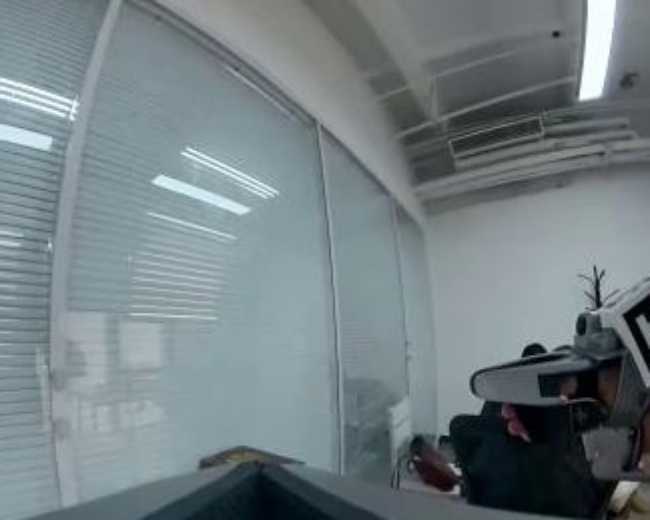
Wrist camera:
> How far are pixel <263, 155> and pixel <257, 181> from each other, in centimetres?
14.0 centimetres
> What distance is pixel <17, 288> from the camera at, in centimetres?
38.8 centimetres
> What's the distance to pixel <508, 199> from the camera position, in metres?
3.428 metres
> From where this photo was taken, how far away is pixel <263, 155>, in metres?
1.169 metres
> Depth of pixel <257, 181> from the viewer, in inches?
43.3 inches
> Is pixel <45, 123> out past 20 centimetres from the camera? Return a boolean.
true
